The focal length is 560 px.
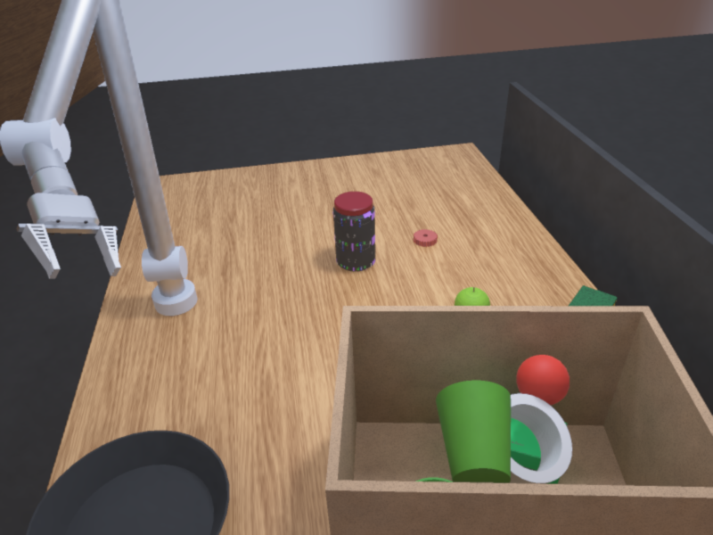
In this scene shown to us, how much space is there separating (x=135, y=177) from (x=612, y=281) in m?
0.960

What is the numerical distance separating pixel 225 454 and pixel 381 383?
245 millimetres

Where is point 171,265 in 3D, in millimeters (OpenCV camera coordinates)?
(-328, -4, 1002)

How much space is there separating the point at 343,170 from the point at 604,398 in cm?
94.2

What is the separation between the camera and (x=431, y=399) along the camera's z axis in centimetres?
80.3

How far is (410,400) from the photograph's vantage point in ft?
2.645

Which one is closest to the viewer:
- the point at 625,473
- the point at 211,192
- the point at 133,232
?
the point at 625,473

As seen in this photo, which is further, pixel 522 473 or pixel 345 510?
pixel 522 473

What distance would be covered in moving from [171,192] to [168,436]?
0.827 m

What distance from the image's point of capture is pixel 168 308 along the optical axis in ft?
3.418

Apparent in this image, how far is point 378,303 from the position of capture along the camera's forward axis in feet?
3.497

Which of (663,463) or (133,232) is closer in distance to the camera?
(663,463)

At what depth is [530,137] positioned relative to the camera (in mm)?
1485

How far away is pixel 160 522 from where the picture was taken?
2.366 ft

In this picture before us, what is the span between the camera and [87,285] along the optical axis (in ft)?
8.144

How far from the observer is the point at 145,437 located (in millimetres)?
786

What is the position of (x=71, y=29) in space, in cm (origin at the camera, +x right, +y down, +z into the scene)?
(-38.9, -32.4, 77.0)
